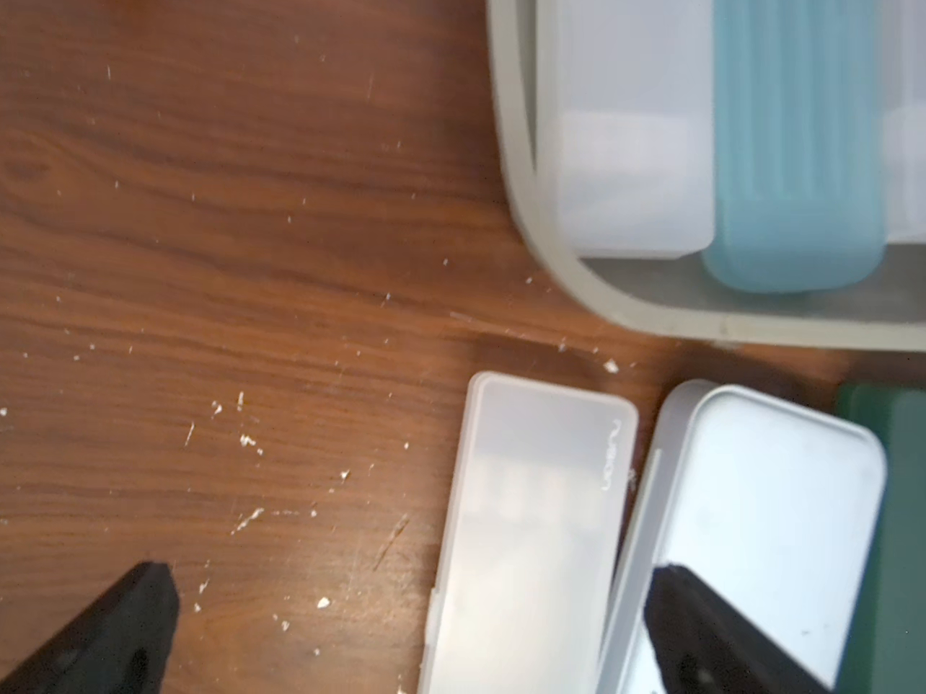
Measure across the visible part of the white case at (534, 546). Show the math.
Real span ≈ 7.0 cm
Edge pixels: (445, 532), (615, 560)
Span in pixels = √((615 - 445)² + (560 - 532)²) = 172 px
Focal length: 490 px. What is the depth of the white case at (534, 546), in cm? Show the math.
Depth = focal length · real span / span in pixels = 490 · 7.0 / 172 = 19.9 cm
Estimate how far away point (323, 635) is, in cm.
21.6
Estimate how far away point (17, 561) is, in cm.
20.8
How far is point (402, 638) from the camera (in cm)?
21.9
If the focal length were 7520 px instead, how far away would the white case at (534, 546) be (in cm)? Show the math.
Depth = focal length · real span / span in pixels = 7520 · 7.0 / 172 = 306.0 cm
